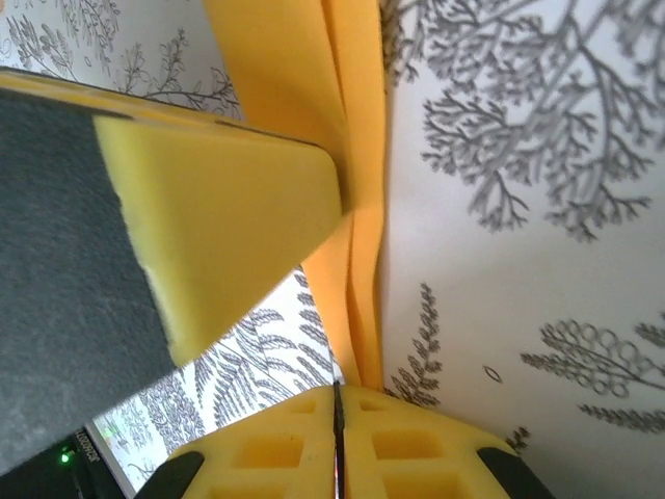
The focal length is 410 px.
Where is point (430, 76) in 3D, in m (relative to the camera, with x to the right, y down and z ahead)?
(0.015, -0.027, 0.063)

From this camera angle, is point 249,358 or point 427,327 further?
point 249,358

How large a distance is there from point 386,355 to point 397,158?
40mm

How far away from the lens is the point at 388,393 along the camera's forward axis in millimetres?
86

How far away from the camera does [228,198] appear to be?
0.056 meters

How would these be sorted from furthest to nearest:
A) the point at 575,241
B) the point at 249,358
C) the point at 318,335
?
the point at 249,358
the point at 318,335
the point at 575,241

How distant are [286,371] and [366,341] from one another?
3.5cm

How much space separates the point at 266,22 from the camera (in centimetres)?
8.0

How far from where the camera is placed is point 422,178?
0.224 feet

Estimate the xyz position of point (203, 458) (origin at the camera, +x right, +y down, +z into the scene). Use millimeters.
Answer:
(-20, 31, 60)

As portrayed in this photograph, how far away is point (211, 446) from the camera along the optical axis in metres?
0.064

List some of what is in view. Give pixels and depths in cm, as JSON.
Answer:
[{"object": "yellow block", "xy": [230, 230], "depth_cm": 5.7}, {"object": "orange-yellow paper", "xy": [358, 125], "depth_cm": 7.2}]

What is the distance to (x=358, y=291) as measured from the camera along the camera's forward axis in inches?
3.21

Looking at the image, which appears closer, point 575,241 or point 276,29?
point 575,241

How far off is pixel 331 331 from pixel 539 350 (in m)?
0.043

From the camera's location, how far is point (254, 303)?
6.2 cm

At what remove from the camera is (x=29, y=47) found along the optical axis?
0.637ft

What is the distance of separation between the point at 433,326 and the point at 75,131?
62 millimetres
